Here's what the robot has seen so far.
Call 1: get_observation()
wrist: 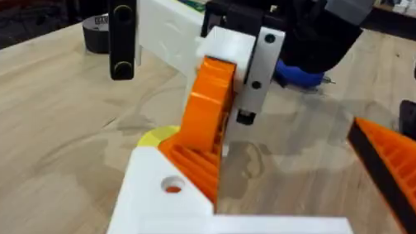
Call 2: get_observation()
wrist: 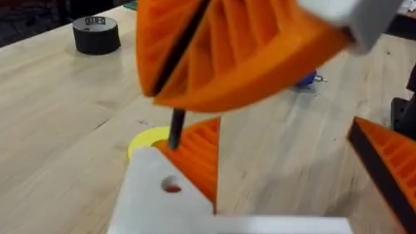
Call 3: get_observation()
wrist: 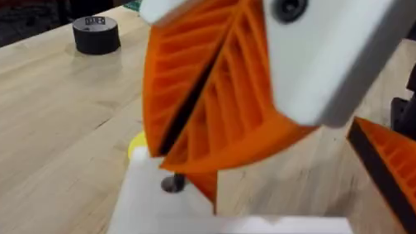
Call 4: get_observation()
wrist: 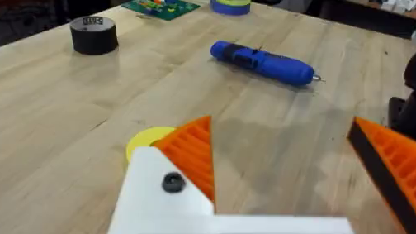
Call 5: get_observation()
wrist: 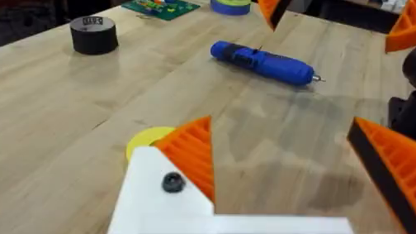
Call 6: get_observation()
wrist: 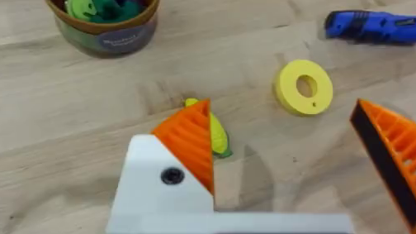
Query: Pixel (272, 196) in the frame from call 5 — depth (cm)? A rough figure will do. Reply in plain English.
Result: The depth is 35 cm.
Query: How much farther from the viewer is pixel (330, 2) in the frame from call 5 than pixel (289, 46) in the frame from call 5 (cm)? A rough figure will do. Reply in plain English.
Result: Estimated 108 cm.
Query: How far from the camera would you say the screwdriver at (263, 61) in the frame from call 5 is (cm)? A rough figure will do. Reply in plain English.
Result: Somewhere near 56 cm.
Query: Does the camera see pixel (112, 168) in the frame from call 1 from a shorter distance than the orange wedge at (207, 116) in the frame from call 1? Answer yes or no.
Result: No
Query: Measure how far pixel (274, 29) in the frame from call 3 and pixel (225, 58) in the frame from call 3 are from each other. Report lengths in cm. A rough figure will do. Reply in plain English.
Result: They're about 3 cm apart.
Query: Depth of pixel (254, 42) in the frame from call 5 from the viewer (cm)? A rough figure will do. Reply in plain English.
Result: Somewhere near 71 cm.
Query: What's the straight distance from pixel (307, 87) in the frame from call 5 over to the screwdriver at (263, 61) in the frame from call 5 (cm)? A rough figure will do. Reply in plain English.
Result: About 10 cm apart.
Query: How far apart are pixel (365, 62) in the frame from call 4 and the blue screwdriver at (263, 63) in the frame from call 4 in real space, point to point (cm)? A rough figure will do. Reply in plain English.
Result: roughly 28 cm
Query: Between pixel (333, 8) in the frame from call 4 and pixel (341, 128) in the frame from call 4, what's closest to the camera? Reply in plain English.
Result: Pixel (341, 128) in the frame from call 4.
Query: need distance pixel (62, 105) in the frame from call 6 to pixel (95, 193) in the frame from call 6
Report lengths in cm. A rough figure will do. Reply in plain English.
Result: Close to 12 cm.
